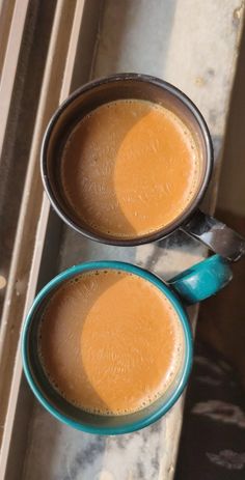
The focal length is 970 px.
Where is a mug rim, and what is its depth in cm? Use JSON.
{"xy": [181, 318], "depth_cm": 45.1}
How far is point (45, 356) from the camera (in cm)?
46.6
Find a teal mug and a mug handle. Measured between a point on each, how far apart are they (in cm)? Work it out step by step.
Teal mug: pixel (178, 299), depth ≈ 44.9 cm
Mug handle: pixel (202, 279), depth ≈ 44.4 cm
Offset across the image ≈ 1.5 cm
Depth offset = 44.9 - 44.4 = 0.5 cm
Distance = √(offset across the image² + depth offset²) = √(1.5² + 0.5²) = 1.6 cm
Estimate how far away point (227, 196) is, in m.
0.499
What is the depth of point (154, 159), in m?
0.460
